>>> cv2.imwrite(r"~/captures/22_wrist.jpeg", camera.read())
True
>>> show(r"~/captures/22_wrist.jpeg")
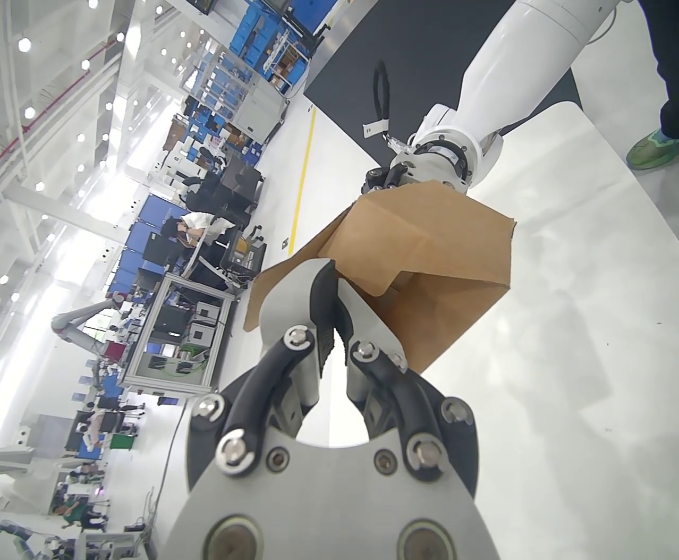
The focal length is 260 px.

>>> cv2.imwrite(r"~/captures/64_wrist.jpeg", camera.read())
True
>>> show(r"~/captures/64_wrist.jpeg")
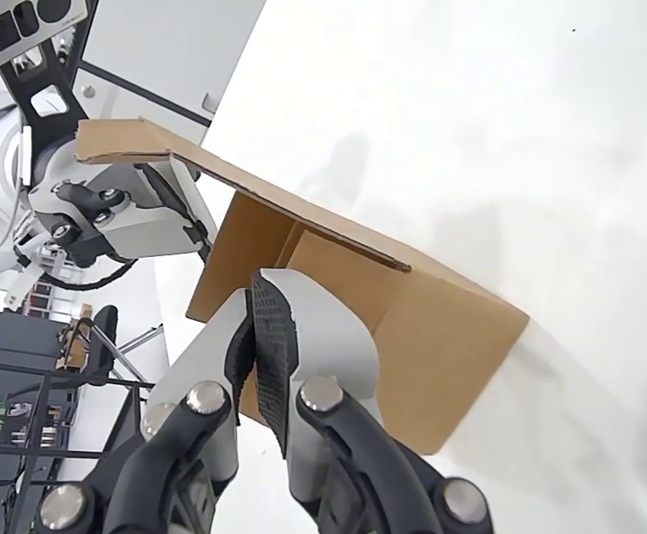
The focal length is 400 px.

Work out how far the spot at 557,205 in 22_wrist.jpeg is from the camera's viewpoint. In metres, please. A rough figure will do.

around 0.4 meters

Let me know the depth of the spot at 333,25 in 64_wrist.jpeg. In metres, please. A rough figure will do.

around 0.4 meters

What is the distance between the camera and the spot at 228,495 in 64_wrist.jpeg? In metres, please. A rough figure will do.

around 0.3 meters

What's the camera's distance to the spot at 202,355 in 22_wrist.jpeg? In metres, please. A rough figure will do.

around 2.8 meters

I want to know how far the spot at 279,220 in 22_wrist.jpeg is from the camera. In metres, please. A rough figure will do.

around 3.2 meters

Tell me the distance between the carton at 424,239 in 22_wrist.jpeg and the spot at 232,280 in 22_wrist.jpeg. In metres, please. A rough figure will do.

around 3.3 meters

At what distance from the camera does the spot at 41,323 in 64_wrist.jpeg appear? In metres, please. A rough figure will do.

around 3.9 meters

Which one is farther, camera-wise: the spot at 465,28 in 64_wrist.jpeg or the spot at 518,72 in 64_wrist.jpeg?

the spot at 465,28 in 64_wrist.jpeg

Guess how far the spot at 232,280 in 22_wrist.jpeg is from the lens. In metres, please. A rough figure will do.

around 3.1 meters

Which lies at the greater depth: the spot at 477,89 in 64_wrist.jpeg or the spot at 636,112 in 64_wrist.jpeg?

the spot at 477,89 in 64_wrist.jpeg

